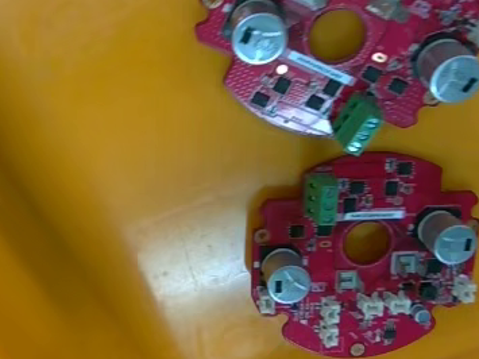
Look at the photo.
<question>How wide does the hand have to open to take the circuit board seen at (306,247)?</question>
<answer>0.082 m</answer>
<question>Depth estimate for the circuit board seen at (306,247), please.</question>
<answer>0.208 m</answer>
